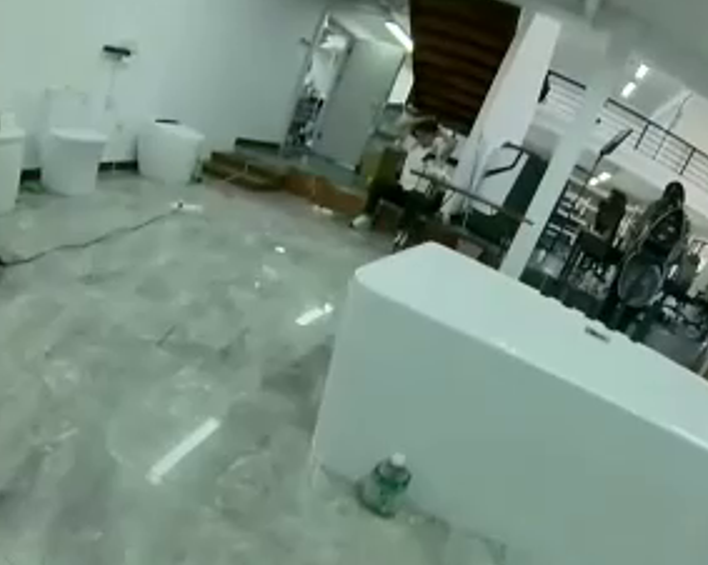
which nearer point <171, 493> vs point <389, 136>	point <171, 493>
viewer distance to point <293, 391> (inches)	53.5
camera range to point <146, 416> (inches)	43.2
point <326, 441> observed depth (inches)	40.7
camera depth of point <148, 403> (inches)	45.2
